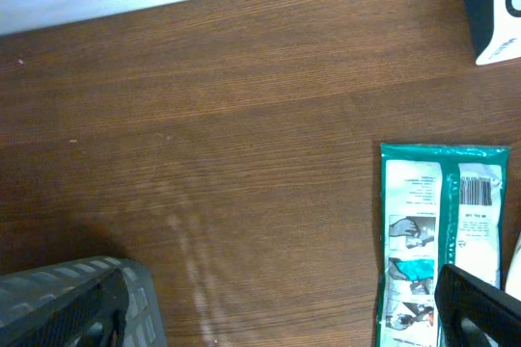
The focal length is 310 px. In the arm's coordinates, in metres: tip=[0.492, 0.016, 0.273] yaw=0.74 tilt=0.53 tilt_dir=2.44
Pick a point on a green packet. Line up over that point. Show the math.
Green packet: pixel (442, 179)
Spot straight below the gripper: (300, 217)
Gap right in the picture ≈ 0.158 m
Gap up in the picture ≈ 0.045 m
Picture right, in the arm's axes = (cos(yaw), sin(yaw)) = (cos(0.74), sin(0.74)) = (0.738, 0.674)
Picture up, in the arm's axes = (-sin(yaw), cos(yaw)) = (-0.674, 0.738)
Move = gap right × picture right + gap up × picture up = 0.158 × (0.738, 0.674) + 0.045 × (-0.674, 0.738) = (0.086, 0.140) m
Goal = tip + move = (0.492, 0.016) + (0.086, 0.140) = (0.578, 0.156) m
Distance to move = √(0.086² + 0.140²) = 0.164 m
Lined up already (within 0.02 m)? 0.164 ≥ 0.02, so no
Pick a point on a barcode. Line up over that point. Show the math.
Barcode: pixel (474, 184)
Spot straight below the gripper: (300, 217)
Gap right in the picture ≈ 0.192 m
Gap up in the picture ≈ 0.040 m
Picture right, in the arm's axes = (cos(yaw), sin(yaw)) = (cos(0.74), sin(0.74)) = (0.738, 0.674)
Picture up, in the arm's axes = (-sin(yaw), cos(yaw)) = (-0.674, 0.738)
Move = gap right × picture right + gap up × picture up = 0.192 × (0.738, 0.674) + 0.040 × (-0.674, 0.738) = (0.115, 0.159) m
Goal = tip + move = (0.492, 0.016) + (0.115, 0.159) = (0.607, 0.175) m
Distance to move = √(0.115² + 0.159²) = 0.196 m
Lined up already (within 0.02 m)? 0.196 ≥ 0.02, so no
